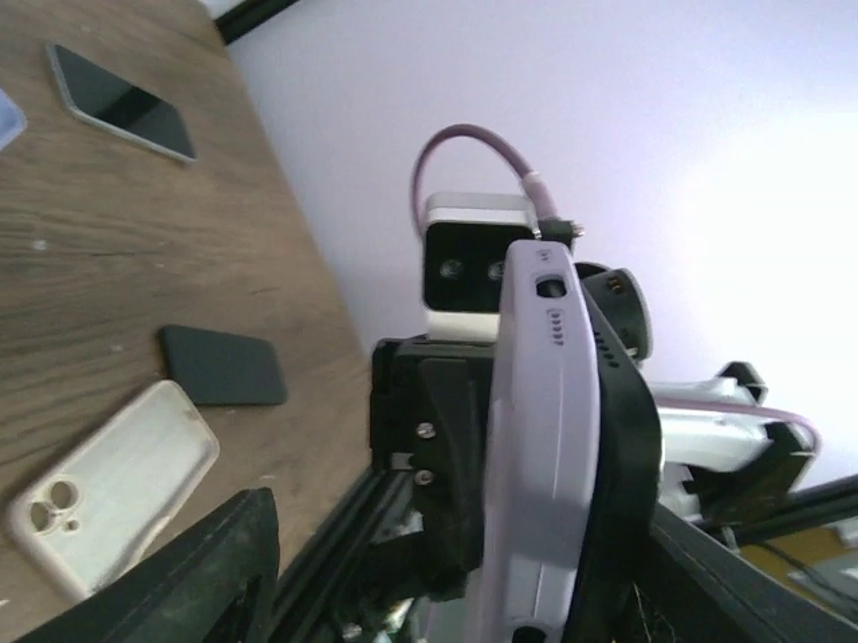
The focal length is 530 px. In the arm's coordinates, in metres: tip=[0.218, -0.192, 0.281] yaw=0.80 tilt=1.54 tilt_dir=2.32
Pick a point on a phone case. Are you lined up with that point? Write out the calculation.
Phone case: at (87, 519)
Going straight down, the gripper lands: left of the image
Error right in the image ≈ 0.058 m
Error up in the image ≈ 0.151 m
Image right, in the arm's axes = (cos(yaw), sin(yaw)) = (cos(0.80), sin(0.80)) = (0.697, 0.717)
Image up, in the arm's axes = (-sin(yaw), cos(yaw)) = (-0.717, 0.697)
Move = error right × image right + error up × image up = 0.058 × (0.697, 0.717) + 0.151 × (-0.717, 0.697) = (-0.068, 0.147) m
New position = tip + move = (0.218, -0.192) + (-0.068, 0.147) = (0.150, -0.045) m
Distance to move = √((-0.068)² + 0.147²) = 0.162 m
Lined up (within 0.02 m)? 0.162 ≥ 0.02, so no
